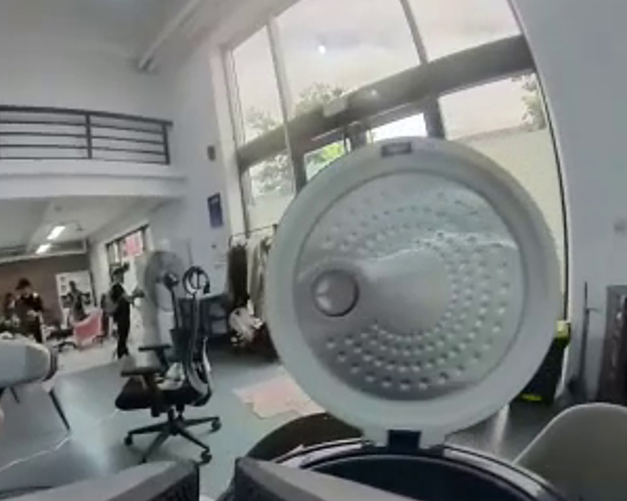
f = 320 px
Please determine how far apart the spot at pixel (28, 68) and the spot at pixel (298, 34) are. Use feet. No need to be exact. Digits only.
15
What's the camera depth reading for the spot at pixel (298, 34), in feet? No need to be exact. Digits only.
15
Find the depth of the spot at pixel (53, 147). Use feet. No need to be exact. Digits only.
13
